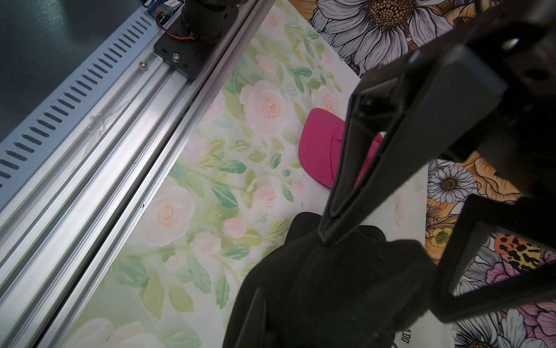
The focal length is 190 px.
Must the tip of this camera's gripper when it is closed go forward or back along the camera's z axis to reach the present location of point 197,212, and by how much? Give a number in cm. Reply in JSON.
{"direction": "forward", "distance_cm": 20.6}

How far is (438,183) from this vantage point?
64.1cm

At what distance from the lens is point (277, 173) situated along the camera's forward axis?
38.2cm

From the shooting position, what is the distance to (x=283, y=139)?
0.405 m

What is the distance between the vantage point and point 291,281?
0.299 ft

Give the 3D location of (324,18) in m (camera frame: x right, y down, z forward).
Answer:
(0.142, -0.417, 0.532)

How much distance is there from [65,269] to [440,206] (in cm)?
85.8

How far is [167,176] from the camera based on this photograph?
291 millimetres

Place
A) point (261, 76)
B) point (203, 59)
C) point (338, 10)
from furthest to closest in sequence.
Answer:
point (338, 10) → point (261, 76) → point (203, 59)

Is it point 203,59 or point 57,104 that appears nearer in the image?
point 57,104

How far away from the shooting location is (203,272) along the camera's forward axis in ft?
0.954

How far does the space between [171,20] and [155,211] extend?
29.6 centimetres

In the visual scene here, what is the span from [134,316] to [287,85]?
0.459 m

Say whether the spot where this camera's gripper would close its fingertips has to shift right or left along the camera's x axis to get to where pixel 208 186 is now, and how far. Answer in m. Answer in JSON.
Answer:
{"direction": "left", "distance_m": 0.105}

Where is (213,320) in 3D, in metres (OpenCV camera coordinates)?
(-0.087, 0.189, 0.285)

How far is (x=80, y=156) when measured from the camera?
0.248m

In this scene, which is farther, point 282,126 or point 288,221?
point 282,126

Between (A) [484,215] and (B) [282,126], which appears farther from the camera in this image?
(B) [282,126]

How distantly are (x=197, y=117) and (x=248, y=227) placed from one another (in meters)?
0.194

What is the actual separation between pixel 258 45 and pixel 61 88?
33.5 cm

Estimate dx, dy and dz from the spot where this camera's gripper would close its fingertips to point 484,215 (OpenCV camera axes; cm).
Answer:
(12.8, -3.2, 2.2)

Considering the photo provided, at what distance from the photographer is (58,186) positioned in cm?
23.3

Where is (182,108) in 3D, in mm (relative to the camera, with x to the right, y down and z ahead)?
(-150, -112, 320)

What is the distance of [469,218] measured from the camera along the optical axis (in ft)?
0.404

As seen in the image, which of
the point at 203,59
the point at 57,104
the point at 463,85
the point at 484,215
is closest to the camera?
the point at 463,85

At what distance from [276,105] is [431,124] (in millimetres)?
373

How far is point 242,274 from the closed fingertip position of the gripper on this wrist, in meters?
0.245
